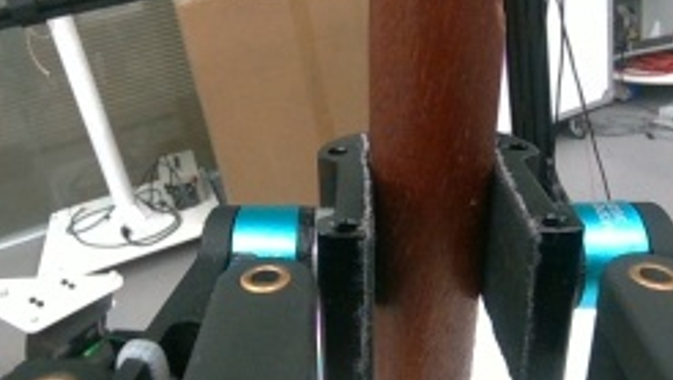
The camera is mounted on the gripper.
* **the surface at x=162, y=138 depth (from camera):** 2.85 metres
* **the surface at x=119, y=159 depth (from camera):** 2.36 metres
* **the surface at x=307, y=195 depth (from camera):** 2.28 metres
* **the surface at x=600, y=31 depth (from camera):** 2.53 metres
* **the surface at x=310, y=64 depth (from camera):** 2.09 metres
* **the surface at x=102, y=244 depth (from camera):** 2.33 metres
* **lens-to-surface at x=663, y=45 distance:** 2.79 metres
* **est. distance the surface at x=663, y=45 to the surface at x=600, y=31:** 0.50 metres
